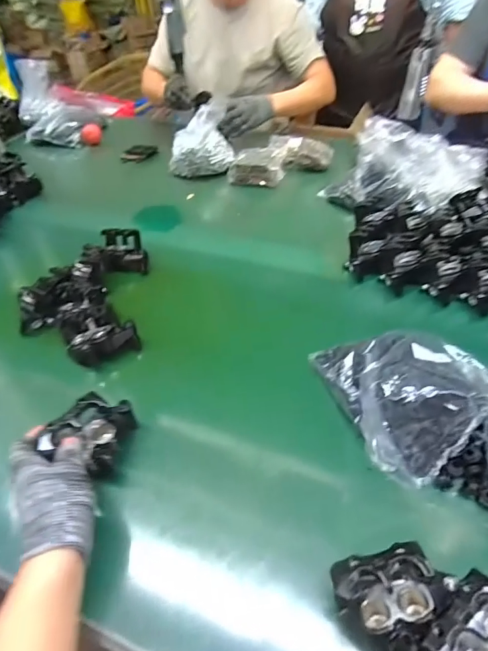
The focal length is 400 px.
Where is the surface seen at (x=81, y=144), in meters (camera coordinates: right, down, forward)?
(-0.483, -0.540, 1.192)

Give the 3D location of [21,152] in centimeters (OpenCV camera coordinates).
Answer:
(-66.9, -52.2, 120.5)

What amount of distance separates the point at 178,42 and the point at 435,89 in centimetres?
66.2

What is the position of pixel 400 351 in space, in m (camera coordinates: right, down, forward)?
(0.183, 0.031, 0.468)

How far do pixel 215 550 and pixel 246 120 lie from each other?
112.9 centimetres

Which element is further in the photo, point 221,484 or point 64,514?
point 221,484

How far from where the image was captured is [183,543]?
0.984 meters

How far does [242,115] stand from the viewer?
1085mm

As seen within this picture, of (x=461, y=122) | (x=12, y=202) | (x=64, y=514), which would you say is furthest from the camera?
(x=461, y=122)

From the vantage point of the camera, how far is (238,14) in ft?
3.684

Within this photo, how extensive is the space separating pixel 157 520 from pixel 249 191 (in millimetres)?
846

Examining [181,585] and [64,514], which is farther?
[181,585]

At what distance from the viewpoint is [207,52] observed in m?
1.240

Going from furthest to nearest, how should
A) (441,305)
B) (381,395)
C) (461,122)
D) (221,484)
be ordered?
1. (461,122)
2. (221,484)
3. (441,305)
4. (381,395)

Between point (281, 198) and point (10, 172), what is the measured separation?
658mm

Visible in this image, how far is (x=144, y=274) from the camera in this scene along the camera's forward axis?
762 millimetres

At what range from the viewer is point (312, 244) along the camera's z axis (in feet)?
3.459

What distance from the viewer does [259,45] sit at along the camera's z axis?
3.819ft

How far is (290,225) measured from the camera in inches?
41.13

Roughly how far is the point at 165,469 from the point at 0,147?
0.946m

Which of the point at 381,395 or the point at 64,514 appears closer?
the point at 64,514

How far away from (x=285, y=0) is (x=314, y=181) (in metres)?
0.540

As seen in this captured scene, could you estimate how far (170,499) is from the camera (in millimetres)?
1005
